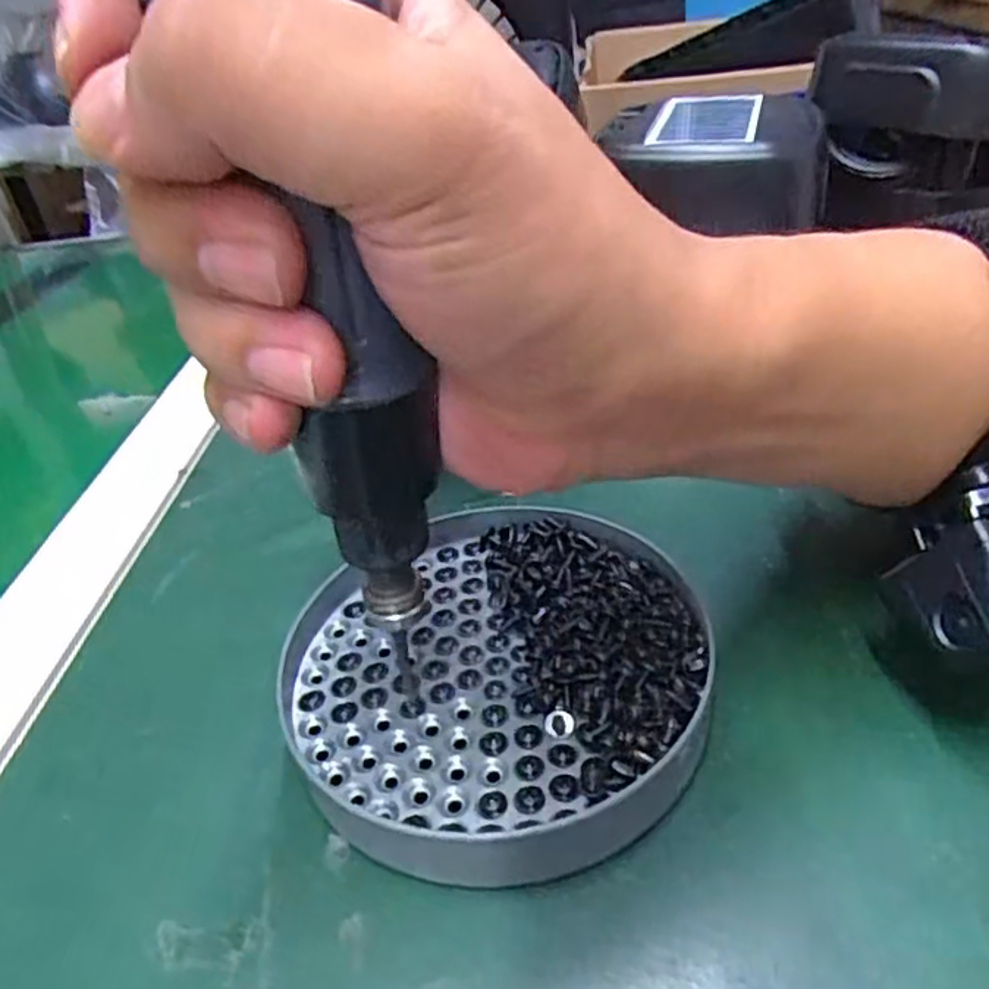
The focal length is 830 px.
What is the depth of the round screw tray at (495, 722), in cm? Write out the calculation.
Opposite edges: (277, 696), (712, 696)
Actual size: about 12.1 cm
Size in the image = 712 - 277 = 435 px
Distance from the camera = focal length * actual size / size in the image = 830 * 12.1 / 435 = 23.1 cm
